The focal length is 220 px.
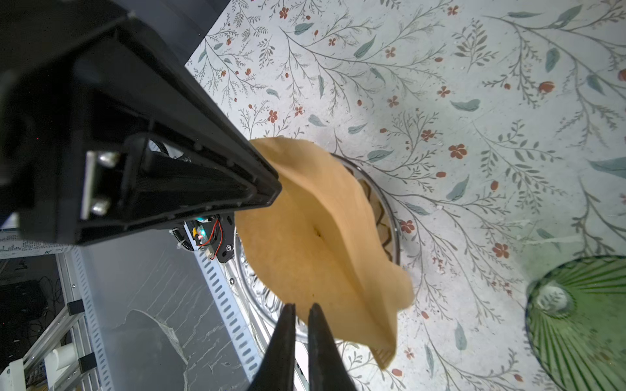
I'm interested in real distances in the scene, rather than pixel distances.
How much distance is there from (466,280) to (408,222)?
7.8cm

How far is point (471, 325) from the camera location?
228 millimetres

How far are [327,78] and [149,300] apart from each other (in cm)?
50.4

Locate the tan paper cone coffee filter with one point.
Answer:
[305,237]

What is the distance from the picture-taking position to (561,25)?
21.9 cm

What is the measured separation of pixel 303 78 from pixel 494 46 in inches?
9.06

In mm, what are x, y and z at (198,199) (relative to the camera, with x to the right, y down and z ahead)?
(-46, 4, 98)

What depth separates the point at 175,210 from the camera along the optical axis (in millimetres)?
92

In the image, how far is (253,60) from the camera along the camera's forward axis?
1.246 ft

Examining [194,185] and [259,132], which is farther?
[259,132]

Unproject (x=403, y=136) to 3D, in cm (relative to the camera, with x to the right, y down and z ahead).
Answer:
(12.5, -6.3, 27.1)

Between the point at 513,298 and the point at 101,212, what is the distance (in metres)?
0.325

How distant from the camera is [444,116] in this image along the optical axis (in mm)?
254

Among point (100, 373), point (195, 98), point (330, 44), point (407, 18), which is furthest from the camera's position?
point (100, 373)

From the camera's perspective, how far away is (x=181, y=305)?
1.296ft

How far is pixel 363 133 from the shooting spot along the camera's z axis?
0.291m

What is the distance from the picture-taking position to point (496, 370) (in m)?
0.217

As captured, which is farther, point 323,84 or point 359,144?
point 323,84
